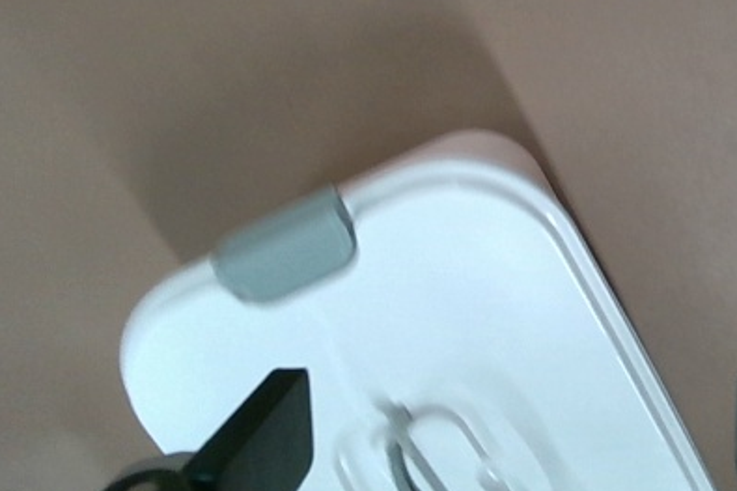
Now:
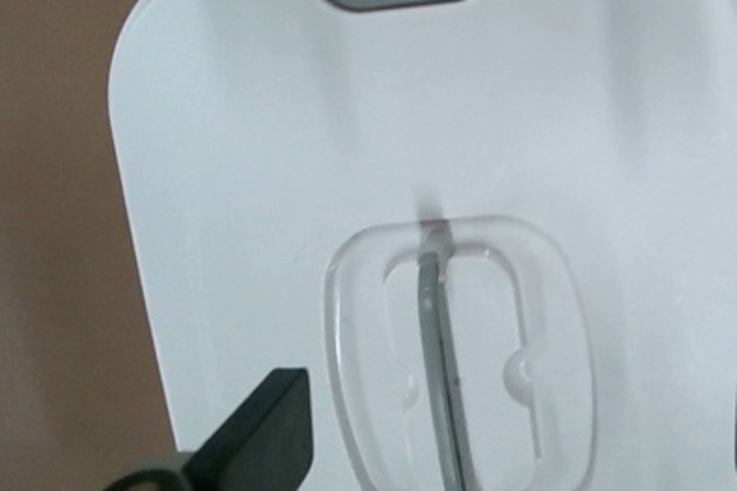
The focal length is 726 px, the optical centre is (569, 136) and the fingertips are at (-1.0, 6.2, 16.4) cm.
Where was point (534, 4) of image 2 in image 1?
[398, 261]
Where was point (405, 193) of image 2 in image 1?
[362, 396]
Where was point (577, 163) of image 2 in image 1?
[471, 342]
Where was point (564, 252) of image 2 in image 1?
[488, 397]
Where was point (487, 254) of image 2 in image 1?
[436, 415]
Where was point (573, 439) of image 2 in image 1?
out of view
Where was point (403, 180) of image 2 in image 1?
[357, 389]
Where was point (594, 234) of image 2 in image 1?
[501, 379]
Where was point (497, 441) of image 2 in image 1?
out of view
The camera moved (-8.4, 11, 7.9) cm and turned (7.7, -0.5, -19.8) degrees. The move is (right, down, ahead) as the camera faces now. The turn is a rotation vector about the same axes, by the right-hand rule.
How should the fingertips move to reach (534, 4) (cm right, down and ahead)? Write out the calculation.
Match in image 1: (398, 261)
Lens distortion: small
Corrected for the turn = (398, 261) rotated by (-7.7, 0.5, 19.8) degrees = (350, 295)
Shift in y = 295 - 4 = 291 px
Pixels from centre = 295 - 136 = 159 px
Depth = (focal length * move down - pixels from centre * move ahead) / shift = (726 * 11 - 159 * 7.9) / 291 = (7986 - 1256.1) / 291 = 6729.9 / 291 = 23.1 cm
Right of the camera = (x - centre x) * depth / focal length = (534 - 569) * 23.1 / 726 = -1.1 cm
Down from the camera = (y - centre y) * depth / focal length = (4 - 136) * 23.1 / 726 = -4.2 cm
Offset = (right, down, depth) - fingertips = (-1.1, -4.2, 23.1) - (-1.0, 6.2, 16.4) = (-0.1, -10.4, 6.7) cm
Between the fingers? no
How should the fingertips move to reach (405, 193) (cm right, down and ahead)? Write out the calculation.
Match in image 1: (362, 396)
Lens distortion: small
Corrected for the turn = (362, 396) rotated by (-7.7, 0.5, 19.8) degrees = (262, 418)
Shift in y = 418 - 193 = 225 px
Pixels from centre = 418 - 136 = 282 px
Depth = (focal length * move down - pixels from centre * move ahead) / shift = (726 * 11 - 282 * 7.9) / 225 = (7986 - 2227.8) / 225 = 5758.2 / 225 = 25.6 cm
Right of the camera = (x - centre x) * depth / focal length = (405 - 569) * 25.6 / 726 = -5.8 cm
Down from the camera = (y - centre y) * depth / focal length = (193 - 136) * 25.6 / 726 = 2.0 cm
Offset = (right, down, depth) - fingertips = (-5.8, 2.0, 25.6) - (-1.0, 6.2, 16.4) = (-4.8, -4.2, 9.2) cm
Between the fingers? no
